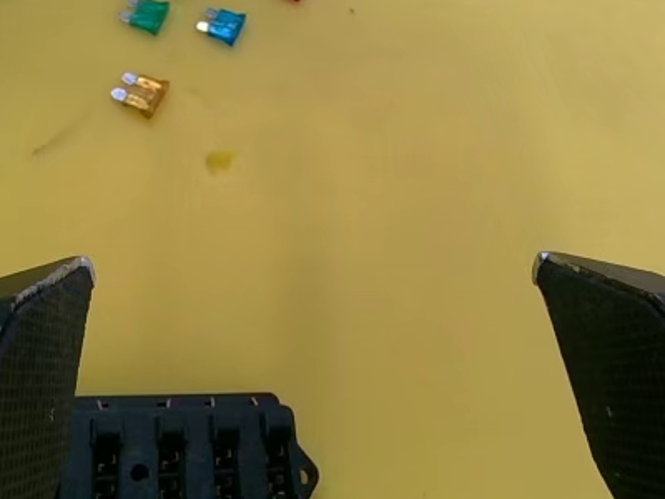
the point at [602, 406] distance to camera	9.1 centimetres
depth reading for the point at [47, 381]	7.9 centimetres
the point at [75, 88] distance from viewpoint	24.6 centimetres
farther from viewpoint the point at [75, 303] vs the point at [261, 12]	the point at [261, 12]
depth at the point at [50, 336]	8.1 centimetres
distance camera to the point at [95, 107]	24.7 centimetres
